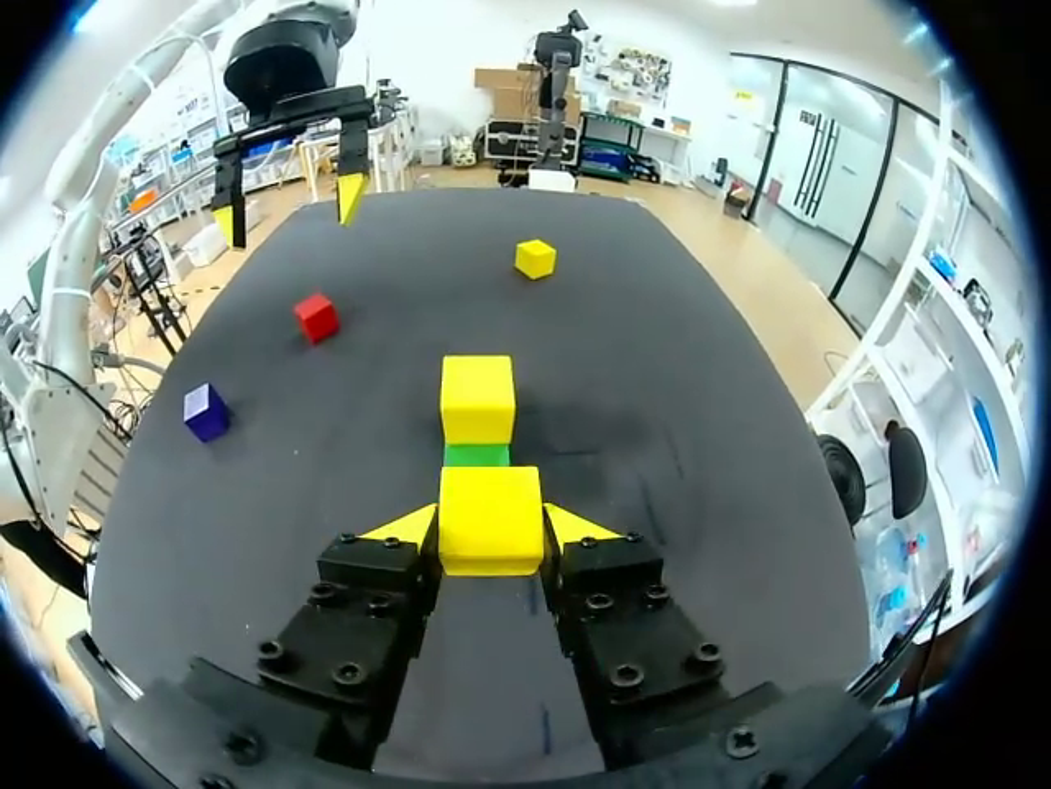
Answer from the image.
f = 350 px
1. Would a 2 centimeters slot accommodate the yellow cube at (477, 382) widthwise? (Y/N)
N
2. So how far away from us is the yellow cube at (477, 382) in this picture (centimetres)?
15
